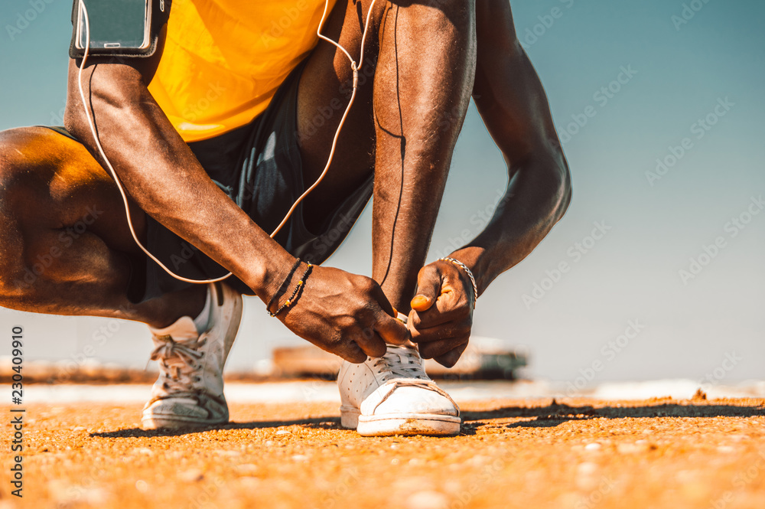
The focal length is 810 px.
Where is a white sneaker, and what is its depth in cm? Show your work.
Location: (193, 367)
Opposite edges: (168, 427), (226, 286)
Size in the image = sqrt((226 - 168)**2 + (427 - 286)**2) = 152 px
True size ~ 18.9 cm
Depth = focal length * true size / size in the image = 810 * 18.9 / 152 = 100.7 cm
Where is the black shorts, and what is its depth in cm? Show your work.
Location: (257, 194)
Opposite edges: (128, 297), (301, 159)
Size in the image = sqrt((301 - 128)**2 + (297 - 159)**2) = 221 px
True size ~ 27.7 cm
Depth = focal length * true size / size in the image = 810 * 27.7 / 221 = 101.5 cm
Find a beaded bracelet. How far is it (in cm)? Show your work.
Location: (294, 291)
Opposite edges: (275, 315), (313, 265)
Size in the image = sqrt((313 - 275)**2 + (315 - 265)**2) = 63 px
True size ~ 5.6 cm
Depth = focal length * true size / size in the image = 810 * 5.6 / 63 = 72.0 cm
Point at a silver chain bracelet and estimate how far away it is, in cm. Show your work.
Location: (469, 275)
Opposite edges: (453, 258), (477, 301)
Size in the image = sqrt((477 - 453)**2 + (301 - 258)**2) = 49 px
True size ~ 5.0 cm
Depth = focal length * true size / size in the image = 810 * 5.0 / 49 = 82.7 cm
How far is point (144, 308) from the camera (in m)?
0.978
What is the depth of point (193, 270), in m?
1.014
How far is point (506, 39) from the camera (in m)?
1.036
